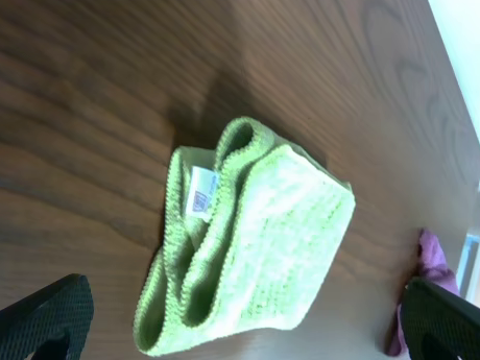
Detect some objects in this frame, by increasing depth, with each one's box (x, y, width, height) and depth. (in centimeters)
1. light green cloth: [135, 118, 220, 238]; 21.6 cm
2. purple cloth: [387, 230, 72, 126]; 57.5 cm

